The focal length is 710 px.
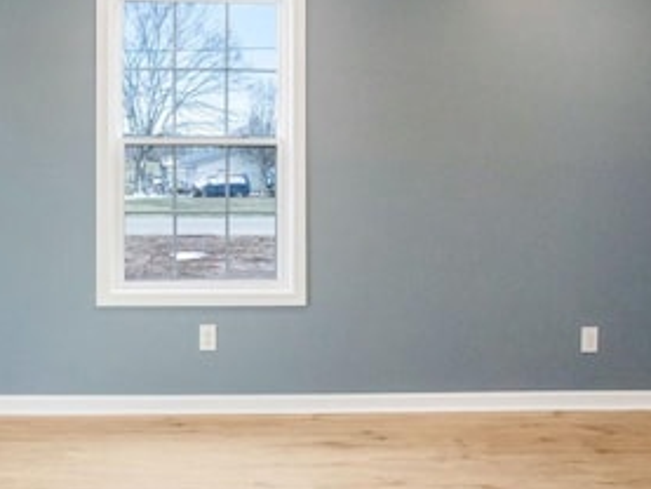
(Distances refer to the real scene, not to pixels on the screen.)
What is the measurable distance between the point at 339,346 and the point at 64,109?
1.79 m

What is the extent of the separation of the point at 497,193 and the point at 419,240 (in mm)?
458

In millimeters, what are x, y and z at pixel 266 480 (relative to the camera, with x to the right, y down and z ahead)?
(-244, 899, 2854)

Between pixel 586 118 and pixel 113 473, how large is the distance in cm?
283

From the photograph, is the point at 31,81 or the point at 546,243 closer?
the point at 31,81

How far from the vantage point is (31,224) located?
3.27 meters

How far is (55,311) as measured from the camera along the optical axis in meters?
3.33

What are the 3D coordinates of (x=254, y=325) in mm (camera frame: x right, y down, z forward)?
(-363, 394, 3582)

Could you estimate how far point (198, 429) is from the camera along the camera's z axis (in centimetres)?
333

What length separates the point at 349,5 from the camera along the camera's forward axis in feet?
11.6

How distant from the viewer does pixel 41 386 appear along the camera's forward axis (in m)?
3.35

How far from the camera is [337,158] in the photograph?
142 inches

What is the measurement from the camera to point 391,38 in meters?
3.61

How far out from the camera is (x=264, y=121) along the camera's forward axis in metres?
3.60

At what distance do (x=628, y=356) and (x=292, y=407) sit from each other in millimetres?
1721

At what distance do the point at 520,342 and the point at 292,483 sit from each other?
1560mm

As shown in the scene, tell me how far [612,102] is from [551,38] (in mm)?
443

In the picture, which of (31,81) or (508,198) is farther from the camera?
(508,198)

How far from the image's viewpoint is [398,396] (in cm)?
376

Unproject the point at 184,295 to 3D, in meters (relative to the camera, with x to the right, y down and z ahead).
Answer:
(-0.70, 0.25, 3.48)
